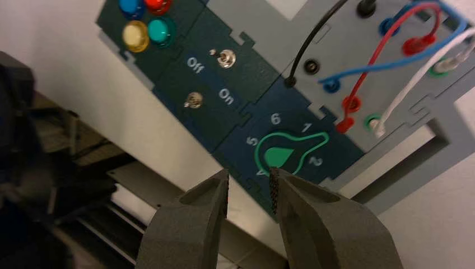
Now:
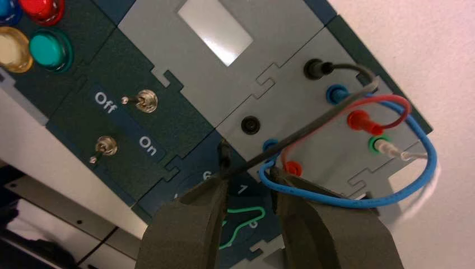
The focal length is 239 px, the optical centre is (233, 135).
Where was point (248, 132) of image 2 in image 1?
[309, 73]
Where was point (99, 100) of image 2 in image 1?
[191, 63]
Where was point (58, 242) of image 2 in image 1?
[142, 223]
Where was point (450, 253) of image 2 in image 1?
out of view
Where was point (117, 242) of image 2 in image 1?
hidden
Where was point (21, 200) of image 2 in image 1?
[117, 184]
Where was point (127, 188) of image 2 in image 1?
[209, 135]
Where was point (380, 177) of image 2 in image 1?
[445, 102]
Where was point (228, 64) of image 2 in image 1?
[290, 18]
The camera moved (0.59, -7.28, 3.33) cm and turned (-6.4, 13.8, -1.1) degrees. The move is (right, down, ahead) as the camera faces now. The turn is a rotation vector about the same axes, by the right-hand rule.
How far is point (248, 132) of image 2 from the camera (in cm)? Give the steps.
Same point in image 1: (309, 73)
Lens distortion: small
Without the rotation = (309, 73) rotated by (6.4, -13.8, 1.1) degrees = (252, 48)
Disparity in y = 48 - 132 = -84 px
Pixels from centre = 48 - 135 = -87 px
Depth = (focal length × move down - pixels from centre × move ahead) / disparity = (239 × (-7.28) - (-87) × 3.33) / (-84) = (-1739.92 - (-289.71)) / (-84) = -1450.21 / (-84) = 17.3 cm
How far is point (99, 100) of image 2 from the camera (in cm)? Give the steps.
Same point in image 1: (191, 63)
Lens distortion: small
Without the rotation = (191, 63) rotated by (6.4, -13.8, 1.1) degrees = (126, 24)
Disparity in y = 24 - 100 = -76 px
Pixels from centre = 24 - 135 = -111 px
Depth = (focal length × move down - pixels from centre × move ahead) / disparity = (239 × (-7.28) - (-111) × 3.33) / (-76) = (-1739.92 - (-369.63)) / (-76) = -1370.29 / (-76) = 18.0 cm
